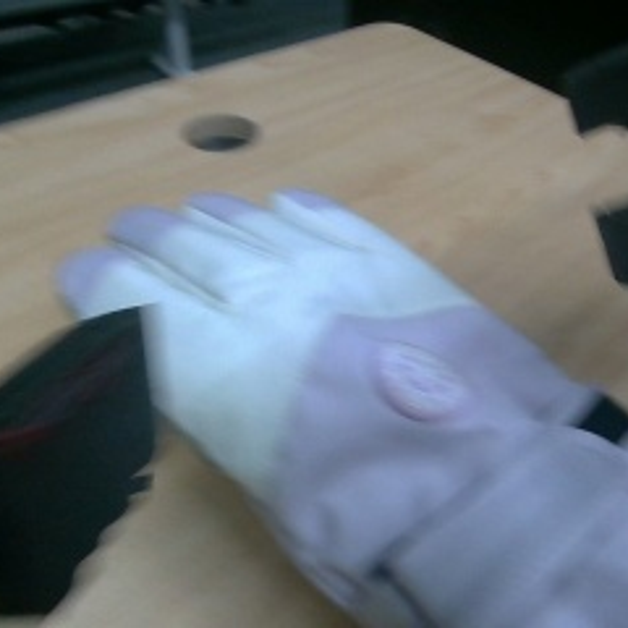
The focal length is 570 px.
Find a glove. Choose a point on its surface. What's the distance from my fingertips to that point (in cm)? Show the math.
Where the fingertips would meet: at (417, 352), depth: about 11.4 cm
Glove: at (391, 393), depth: about 15.5 cm
Forward = object depth - fingertip depth = 15.5 - 11.4 = 4.1 cm
Right of the fingertips: about -0.4 cm
Down from the fingertips: about 1.4 cm
Total distance = sqrt(forward^2 + right^2 + down^2) = sqrt(4.1^2 + (-0.4)^2 + 1.4^2) = 4.4 cm
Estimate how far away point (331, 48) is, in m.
0.494
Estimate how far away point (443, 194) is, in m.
0.356
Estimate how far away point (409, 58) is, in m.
0.492
